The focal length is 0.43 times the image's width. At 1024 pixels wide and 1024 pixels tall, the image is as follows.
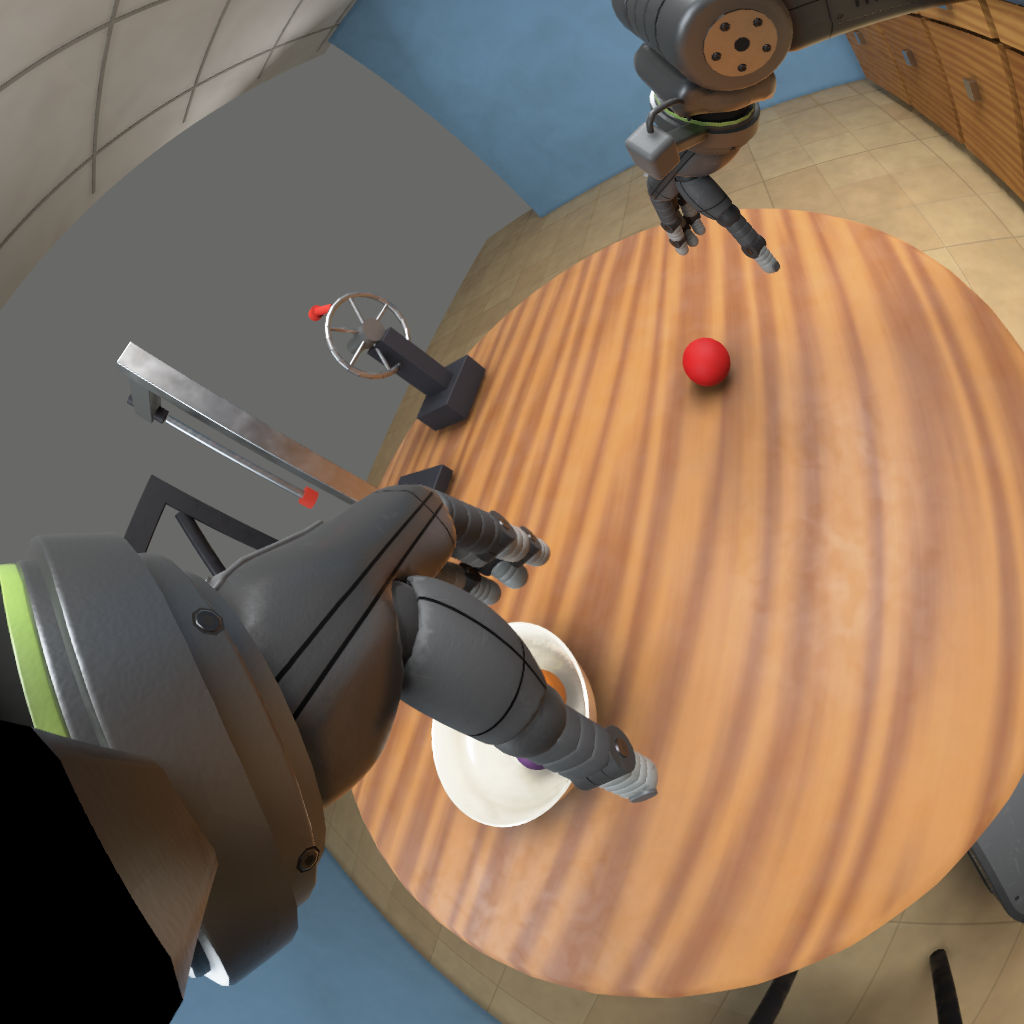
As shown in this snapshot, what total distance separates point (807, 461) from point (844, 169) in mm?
2258

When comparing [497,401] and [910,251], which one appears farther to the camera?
[497,401]

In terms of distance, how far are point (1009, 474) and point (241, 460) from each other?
3.267 ft

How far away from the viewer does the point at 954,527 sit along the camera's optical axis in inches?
8.09

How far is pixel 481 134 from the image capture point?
276.8 cm

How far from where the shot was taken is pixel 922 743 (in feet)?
0.553

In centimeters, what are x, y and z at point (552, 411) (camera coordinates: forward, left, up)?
(61.1, -5.7, 14.1)

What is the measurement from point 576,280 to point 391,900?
2.152m

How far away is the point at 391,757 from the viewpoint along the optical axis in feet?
1.701

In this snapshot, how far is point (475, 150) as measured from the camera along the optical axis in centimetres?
293.0

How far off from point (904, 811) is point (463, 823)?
41.0cm

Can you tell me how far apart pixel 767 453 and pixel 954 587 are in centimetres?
20.4

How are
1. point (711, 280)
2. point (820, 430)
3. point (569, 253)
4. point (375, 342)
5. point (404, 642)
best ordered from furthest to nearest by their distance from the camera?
1. point (569, 253)
2. point (375, 342)
3. point (711, 280)
4. point (820, 430)
5. point (404, 642)

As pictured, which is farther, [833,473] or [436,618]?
[833,473]

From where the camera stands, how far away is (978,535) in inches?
7.41

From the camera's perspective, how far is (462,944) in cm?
97.6

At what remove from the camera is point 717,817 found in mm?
245

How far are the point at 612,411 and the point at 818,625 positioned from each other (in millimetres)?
347

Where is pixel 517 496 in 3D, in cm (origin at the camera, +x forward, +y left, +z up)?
(58.0, -0.7, 2.0)

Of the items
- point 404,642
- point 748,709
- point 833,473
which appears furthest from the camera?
point 833,473

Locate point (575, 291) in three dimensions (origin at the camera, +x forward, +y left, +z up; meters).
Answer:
(0.731, -0.115, 0.400)

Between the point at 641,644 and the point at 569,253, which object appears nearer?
the point at 641,644

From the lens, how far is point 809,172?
54.36 inches
